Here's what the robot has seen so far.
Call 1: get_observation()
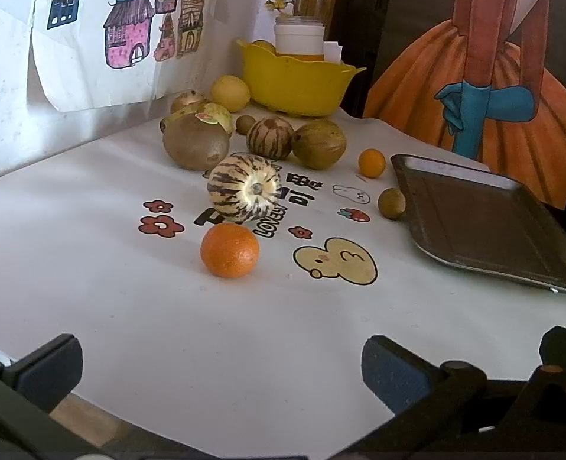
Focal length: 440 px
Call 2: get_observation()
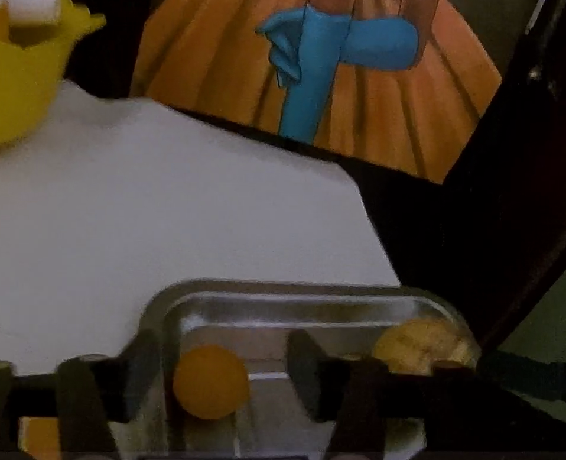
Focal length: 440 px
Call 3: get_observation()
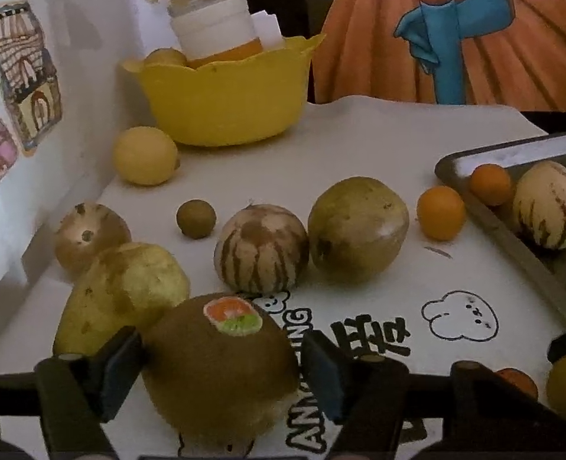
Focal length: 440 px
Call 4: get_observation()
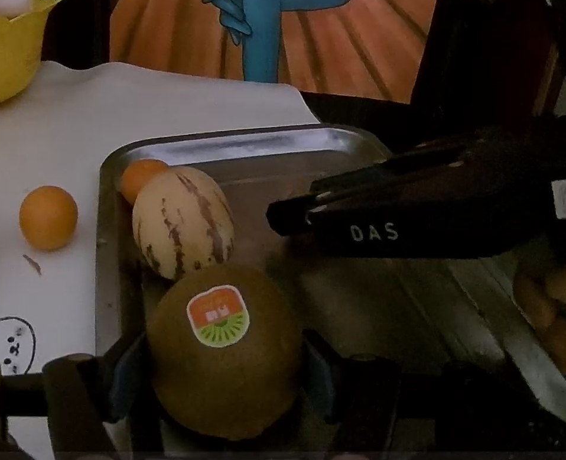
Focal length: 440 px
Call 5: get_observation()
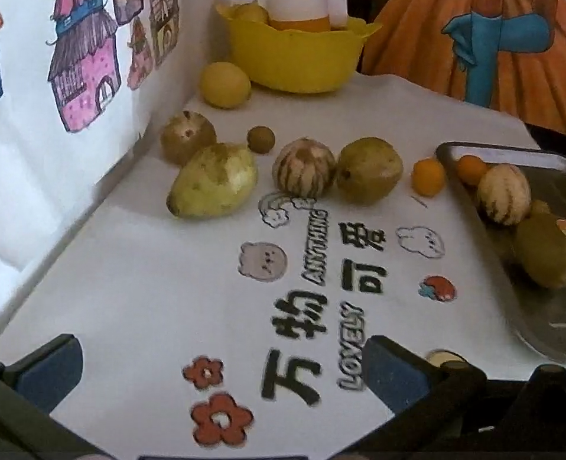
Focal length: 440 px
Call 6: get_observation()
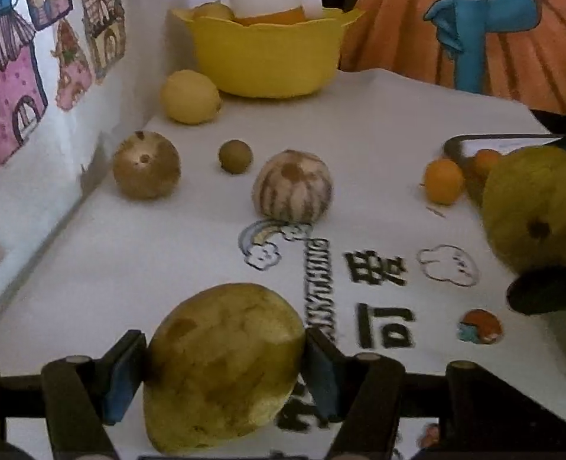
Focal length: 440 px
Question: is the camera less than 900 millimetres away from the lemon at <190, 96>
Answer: Yep

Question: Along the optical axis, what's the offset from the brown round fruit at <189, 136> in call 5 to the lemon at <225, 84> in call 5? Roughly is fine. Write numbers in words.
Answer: One hundred seven millimetres

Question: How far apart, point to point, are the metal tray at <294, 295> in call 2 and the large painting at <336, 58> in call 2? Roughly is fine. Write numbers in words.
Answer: Four hundred ninety-five millimetres

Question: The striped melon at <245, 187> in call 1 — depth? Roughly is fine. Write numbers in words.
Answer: Three hundred one millimetres

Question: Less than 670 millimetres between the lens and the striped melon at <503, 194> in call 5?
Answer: Yep

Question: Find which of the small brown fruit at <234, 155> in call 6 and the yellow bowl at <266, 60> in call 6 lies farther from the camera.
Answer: The yellow bowl

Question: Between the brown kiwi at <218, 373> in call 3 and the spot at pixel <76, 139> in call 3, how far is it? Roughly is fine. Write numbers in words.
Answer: Two hundred seventy-two millimetres

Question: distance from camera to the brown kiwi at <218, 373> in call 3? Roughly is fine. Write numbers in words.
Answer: One hundred twenty-six millimetres

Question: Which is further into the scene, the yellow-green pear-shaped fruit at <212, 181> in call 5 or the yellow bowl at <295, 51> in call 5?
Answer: The yellow bowl

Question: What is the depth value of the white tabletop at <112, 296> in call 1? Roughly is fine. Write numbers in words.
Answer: Two hundred sixteen millimetres

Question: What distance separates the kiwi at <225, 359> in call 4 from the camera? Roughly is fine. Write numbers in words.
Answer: One hundred twenty-seven millimetres

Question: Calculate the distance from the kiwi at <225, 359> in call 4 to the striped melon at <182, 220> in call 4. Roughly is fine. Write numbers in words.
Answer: Eighty-one millimetres

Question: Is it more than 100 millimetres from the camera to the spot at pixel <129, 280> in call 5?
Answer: Yep

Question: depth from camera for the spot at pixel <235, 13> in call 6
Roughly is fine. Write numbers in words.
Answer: Four hundred fifty-two millimetres

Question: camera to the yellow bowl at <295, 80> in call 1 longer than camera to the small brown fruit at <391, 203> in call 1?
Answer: Yep

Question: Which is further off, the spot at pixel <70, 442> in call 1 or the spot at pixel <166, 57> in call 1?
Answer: The spot at pixel <166, 57> in call 1

